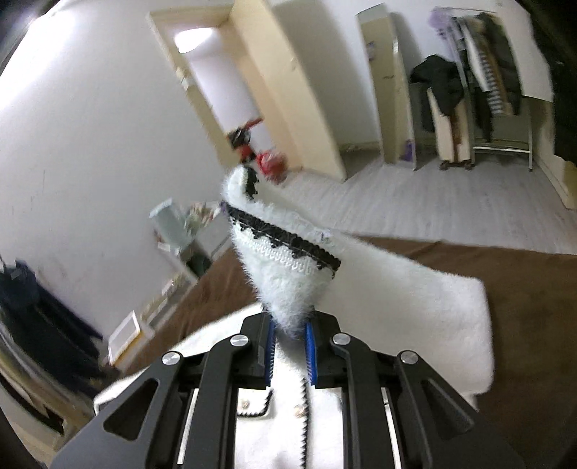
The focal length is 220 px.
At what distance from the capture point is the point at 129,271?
1055 mm

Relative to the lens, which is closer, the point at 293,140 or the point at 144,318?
the point at 144,318

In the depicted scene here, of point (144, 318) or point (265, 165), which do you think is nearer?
point (144, 318)

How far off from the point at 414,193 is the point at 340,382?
4.520 ft

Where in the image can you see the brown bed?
[522, 288]

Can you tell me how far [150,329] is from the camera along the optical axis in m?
1.083

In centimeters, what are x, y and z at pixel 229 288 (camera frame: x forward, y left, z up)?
(47.8, 12.1, -9.7)

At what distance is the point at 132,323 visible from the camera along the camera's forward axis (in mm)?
1001

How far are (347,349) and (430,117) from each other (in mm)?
1618

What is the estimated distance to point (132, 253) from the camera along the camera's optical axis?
42.30 inches

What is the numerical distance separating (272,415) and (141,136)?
4.887 ft

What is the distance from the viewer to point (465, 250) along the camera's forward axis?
0.967 ft

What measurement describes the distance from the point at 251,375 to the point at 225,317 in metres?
0.378

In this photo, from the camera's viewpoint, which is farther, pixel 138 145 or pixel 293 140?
pixel 293 140

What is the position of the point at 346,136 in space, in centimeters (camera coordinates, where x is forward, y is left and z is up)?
(187.2, -58.0, 101.1)

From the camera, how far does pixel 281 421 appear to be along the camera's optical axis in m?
0.225

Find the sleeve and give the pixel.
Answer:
[284, 267]

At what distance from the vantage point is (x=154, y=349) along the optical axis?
1.461ft

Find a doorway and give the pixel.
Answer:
[230,90]

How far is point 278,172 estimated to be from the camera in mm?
2351
